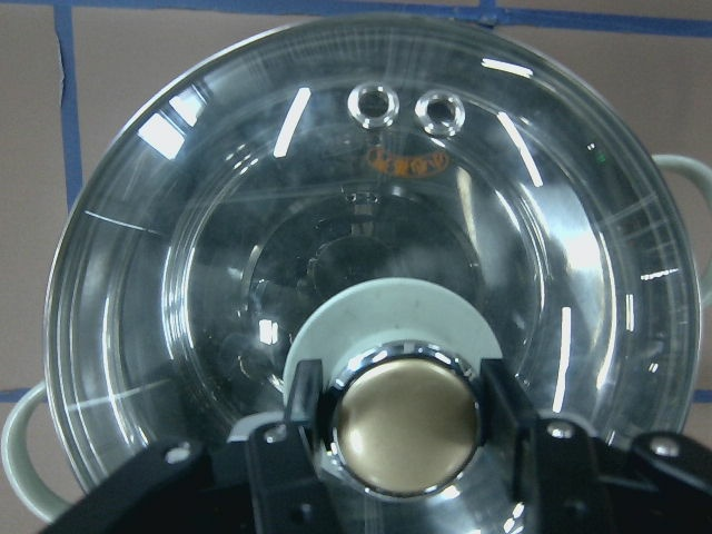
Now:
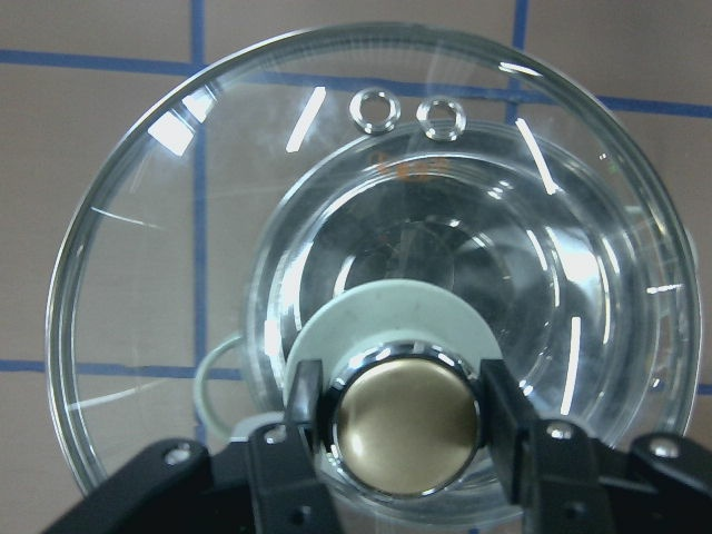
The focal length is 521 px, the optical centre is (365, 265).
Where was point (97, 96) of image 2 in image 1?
out of view
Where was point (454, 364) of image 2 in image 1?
moved
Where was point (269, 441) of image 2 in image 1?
on the gripper
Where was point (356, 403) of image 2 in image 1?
moved
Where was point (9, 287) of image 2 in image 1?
out of view
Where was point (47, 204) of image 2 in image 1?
out of view
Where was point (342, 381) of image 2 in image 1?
moved
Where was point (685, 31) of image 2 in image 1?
out of view
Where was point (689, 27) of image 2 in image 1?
out of view
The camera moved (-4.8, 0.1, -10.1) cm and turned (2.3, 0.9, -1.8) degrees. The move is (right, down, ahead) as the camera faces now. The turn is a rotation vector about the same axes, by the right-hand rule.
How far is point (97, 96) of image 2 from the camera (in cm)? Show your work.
Same point in image 1: out of view, so can't triangulate
Depth by eye ≈ 39.2 cm
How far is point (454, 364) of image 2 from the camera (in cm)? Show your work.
Same point in image 1: it moved, so can't triangulate
Depth by eye ≈ 14.3 cm
